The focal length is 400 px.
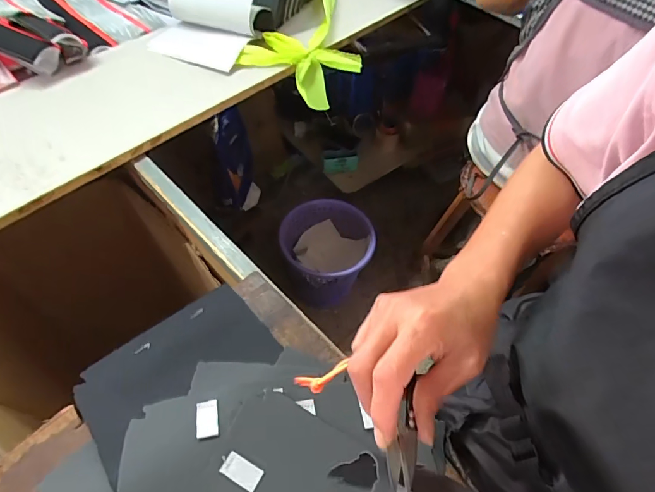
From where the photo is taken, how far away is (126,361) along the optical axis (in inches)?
17.53

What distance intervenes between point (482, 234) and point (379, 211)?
4.160 feet

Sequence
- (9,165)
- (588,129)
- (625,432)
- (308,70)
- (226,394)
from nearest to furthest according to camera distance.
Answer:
1. (625,432)
2. (588,129)
3. (226,394)
4. (9,165)
5. (308,70)

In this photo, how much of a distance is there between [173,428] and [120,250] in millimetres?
642

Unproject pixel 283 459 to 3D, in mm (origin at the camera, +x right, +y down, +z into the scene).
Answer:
(-42, 207, 383)

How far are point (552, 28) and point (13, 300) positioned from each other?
1.151 m

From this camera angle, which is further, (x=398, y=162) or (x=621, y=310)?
(x=398, y=162)

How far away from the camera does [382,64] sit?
130.1cm

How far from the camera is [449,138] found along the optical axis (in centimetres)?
151.1

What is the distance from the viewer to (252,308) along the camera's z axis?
19.19 inches

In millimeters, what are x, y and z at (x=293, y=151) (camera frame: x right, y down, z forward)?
(-152, -421, 1762)

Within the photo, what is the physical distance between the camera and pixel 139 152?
2.172 feet

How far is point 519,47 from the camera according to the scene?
0.718m

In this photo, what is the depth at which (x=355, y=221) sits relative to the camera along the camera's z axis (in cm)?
132.2

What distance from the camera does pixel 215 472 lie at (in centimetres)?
36.8

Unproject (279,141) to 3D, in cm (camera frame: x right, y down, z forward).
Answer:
(-20.3, -43.9, 167.0)

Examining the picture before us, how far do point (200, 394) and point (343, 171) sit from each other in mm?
1149

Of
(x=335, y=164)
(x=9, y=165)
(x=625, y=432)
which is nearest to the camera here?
(x=625, y=432)

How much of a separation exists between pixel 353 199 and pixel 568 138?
1.171m

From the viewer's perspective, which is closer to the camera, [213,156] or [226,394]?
[226,394]

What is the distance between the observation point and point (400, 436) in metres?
0.228

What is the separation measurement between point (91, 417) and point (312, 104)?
665mm
